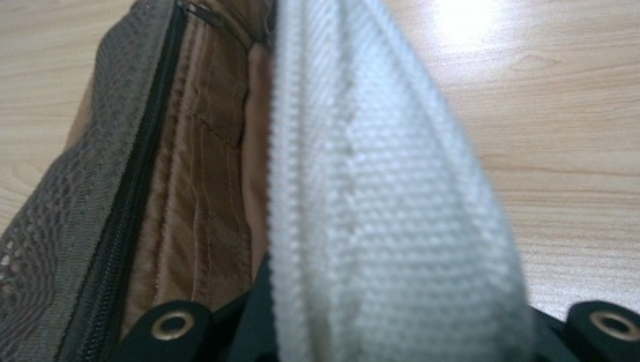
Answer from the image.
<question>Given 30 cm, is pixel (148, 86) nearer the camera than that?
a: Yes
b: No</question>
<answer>a</answer>
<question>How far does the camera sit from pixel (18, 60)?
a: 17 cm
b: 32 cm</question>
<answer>b</answer>
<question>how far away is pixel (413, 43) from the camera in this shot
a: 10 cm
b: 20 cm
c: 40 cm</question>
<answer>b</answer>
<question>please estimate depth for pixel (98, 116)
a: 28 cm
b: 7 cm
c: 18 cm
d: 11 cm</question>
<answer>d</answer>
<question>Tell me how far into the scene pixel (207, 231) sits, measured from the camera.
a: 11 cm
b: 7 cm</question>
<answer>a</answer>
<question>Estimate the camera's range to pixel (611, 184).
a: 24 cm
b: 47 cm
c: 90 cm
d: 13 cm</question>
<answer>d</answer>
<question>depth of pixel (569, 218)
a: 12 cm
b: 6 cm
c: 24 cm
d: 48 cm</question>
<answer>a</answer>
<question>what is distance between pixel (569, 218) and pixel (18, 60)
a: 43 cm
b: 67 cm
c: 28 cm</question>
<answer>a</answer>
